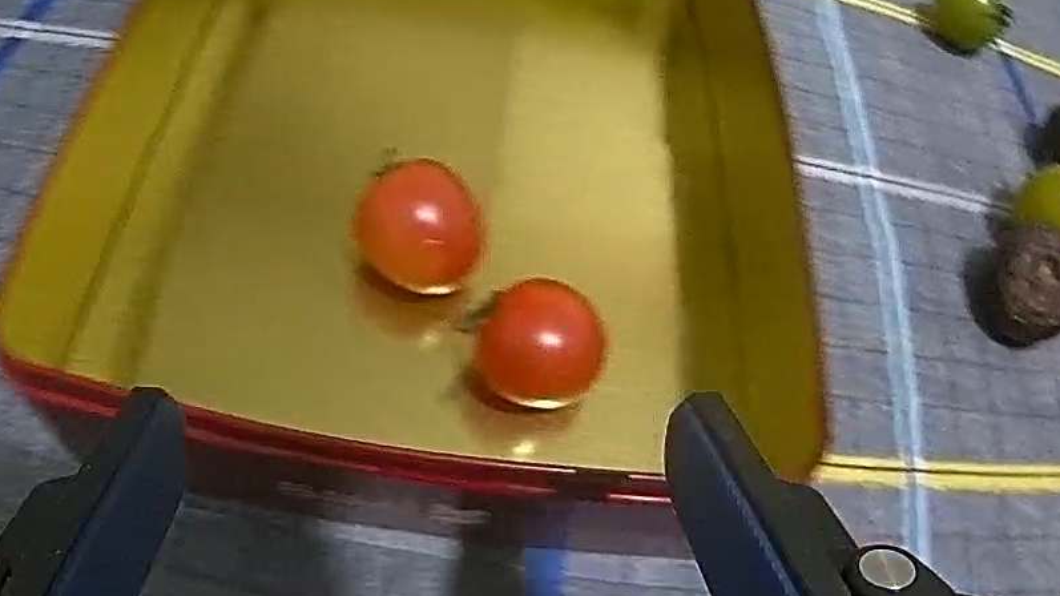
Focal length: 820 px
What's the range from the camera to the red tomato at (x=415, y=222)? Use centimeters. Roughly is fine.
About 20 cm.
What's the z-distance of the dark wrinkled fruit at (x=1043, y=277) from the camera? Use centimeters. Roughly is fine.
It's 21 cm away.
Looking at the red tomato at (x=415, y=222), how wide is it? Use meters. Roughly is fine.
Looks like 0.03 m.
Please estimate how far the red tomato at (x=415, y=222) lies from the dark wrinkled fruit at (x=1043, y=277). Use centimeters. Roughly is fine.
That's roughly 20 cm.
